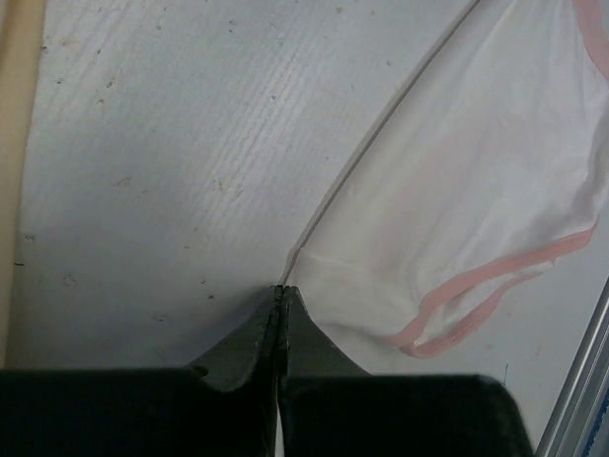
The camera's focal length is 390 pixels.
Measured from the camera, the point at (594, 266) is 11.1 inches away.
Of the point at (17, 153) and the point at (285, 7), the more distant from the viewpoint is the point at (285, 7).
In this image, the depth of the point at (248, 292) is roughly 5.7 inches.
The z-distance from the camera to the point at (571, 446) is 11.9 inches.
